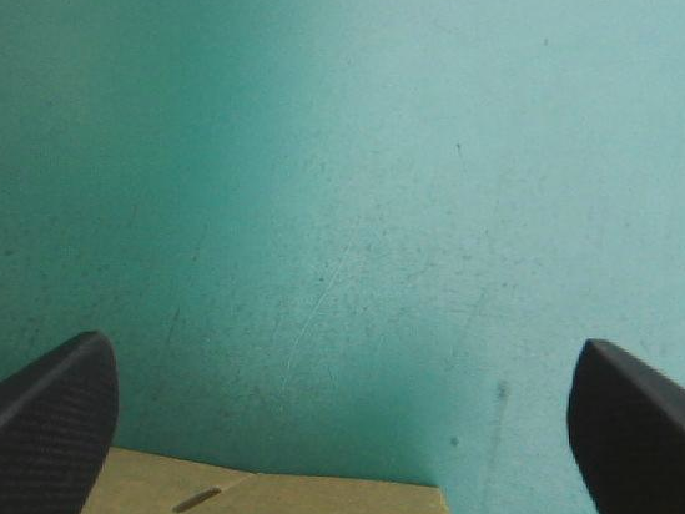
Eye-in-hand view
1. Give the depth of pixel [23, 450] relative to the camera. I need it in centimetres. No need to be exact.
9 cm
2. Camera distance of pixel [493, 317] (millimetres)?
359 mm
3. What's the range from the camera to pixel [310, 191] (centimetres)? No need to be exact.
38 cm
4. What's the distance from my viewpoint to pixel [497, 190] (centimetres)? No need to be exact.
37 cm
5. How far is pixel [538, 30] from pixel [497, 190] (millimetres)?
110 mm
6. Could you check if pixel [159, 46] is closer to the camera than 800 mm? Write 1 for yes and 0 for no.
1
